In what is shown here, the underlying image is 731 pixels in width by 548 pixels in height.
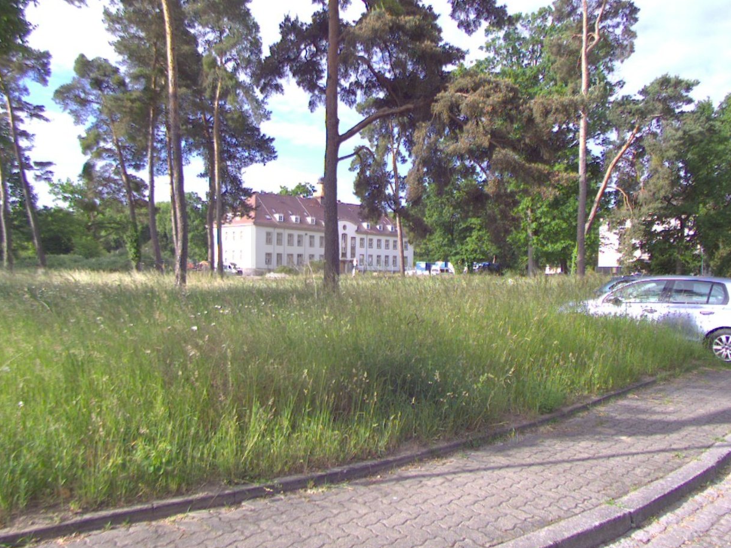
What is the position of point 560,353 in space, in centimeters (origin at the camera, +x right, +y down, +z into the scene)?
(232, 91, 716)

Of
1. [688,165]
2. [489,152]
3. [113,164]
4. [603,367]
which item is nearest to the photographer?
[603,367]

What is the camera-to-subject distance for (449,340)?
568cm

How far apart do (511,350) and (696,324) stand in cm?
549

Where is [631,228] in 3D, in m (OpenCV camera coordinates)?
(24.88, -4.12, 56.74)

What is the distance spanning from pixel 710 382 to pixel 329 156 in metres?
11.4

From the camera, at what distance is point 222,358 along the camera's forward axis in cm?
481

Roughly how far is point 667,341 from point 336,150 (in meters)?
10.3

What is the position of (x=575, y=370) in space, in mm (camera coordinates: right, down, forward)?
(2372, 1060, 6841)

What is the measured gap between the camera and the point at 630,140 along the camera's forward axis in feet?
184

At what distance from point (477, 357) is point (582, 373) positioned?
4.90 ft

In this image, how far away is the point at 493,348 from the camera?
635 centimetres

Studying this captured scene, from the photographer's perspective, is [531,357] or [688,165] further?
[688,165]

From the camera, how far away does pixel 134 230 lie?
51233 mm

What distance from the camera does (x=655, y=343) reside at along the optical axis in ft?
27.5

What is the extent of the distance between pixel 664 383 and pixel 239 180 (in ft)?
165

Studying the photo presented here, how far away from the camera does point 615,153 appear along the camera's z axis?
5865cm

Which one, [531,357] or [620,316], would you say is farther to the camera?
[620,316]

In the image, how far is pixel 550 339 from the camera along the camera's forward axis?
283 inches

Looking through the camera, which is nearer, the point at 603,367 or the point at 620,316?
the point at 603,367

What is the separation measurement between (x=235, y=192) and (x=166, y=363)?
51.0m

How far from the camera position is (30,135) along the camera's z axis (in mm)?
49450

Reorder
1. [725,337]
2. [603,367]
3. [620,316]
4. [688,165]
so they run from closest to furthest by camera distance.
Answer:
[603,367]
[620,316]
[725,337]
[688,165]
